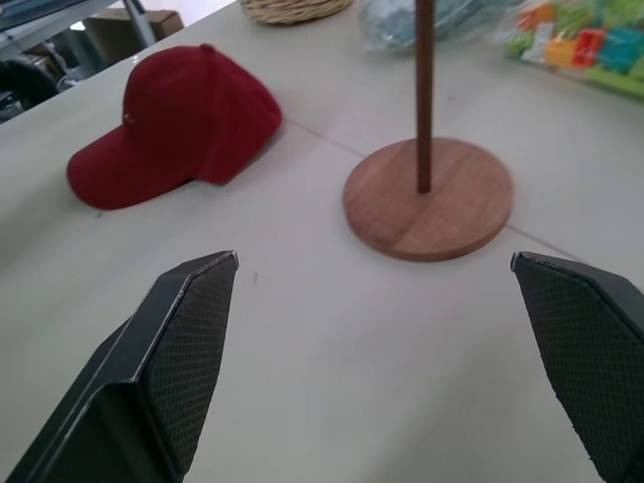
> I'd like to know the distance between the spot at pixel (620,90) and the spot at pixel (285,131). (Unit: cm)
About 35.5 cm.
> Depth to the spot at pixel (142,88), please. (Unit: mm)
About 402 mm.
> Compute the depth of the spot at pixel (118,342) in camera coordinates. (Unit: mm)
About 62 mm.
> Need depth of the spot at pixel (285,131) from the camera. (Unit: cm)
About 47.4 cm.
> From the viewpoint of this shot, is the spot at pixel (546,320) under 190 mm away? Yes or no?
Yes.
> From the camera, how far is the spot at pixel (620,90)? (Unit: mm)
About 400 mm.
